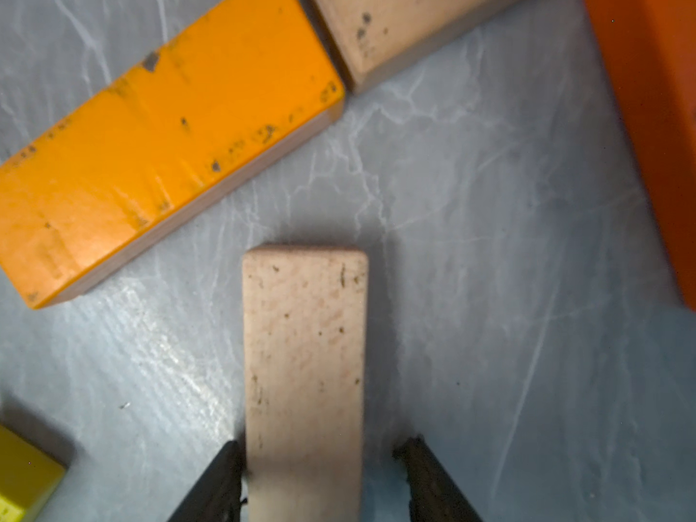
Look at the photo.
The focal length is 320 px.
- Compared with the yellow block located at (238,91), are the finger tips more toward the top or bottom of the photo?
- Bottom
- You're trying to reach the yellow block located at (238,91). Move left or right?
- Left
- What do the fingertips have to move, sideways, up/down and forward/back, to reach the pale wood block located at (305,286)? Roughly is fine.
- Left by 1 cm, then up by 5 cm, then forward by 0 cm
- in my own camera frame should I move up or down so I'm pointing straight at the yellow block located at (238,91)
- Up
